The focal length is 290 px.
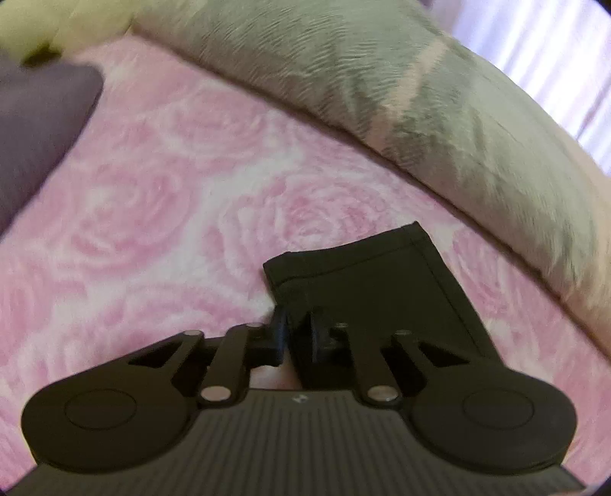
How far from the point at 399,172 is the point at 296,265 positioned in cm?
15.3

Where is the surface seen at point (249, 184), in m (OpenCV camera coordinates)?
(-0.036, -0.043, 0.204)

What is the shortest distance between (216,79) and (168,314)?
29.1 cm

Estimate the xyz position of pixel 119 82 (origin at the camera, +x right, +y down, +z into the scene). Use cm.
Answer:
(-22.9, -20.5, 26.4)

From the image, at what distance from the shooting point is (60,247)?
13.7 centimetres

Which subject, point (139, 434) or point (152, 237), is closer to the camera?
point (139, 434)

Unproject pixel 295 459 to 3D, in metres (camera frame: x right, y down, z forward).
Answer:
(-0.001, 0.040, 0.041)

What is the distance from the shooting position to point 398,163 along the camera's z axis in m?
0.248

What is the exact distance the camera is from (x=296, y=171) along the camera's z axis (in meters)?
0.224

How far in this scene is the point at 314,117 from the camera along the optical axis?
0.922 feet

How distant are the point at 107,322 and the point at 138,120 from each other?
199 millimetres

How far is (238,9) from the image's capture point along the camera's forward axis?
0.255m

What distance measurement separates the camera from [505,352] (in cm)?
16.2

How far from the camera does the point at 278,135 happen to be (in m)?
0.249

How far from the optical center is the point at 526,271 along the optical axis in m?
0.220

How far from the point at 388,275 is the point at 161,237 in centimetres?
14.4

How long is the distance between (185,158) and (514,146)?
295 millimetres

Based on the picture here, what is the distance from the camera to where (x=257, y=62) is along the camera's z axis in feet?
0.858

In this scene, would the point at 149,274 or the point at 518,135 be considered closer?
the point at 149,274

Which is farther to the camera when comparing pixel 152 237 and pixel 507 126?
pixel 507 126

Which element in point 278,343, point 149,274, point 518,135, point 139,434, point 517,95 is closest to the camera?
point 139,434

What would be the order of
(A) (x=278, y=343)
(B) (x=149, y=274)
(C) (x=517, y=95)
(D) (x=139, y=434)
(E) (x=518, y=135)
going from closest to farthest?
(D) (x=139, y=434)
(A) (x=278, y=343)
(B) (x=149, y=274)
(E) (x=518, y=135)
(C) (x=517, y=95)

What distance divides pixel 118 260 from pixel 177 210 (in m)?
0.052
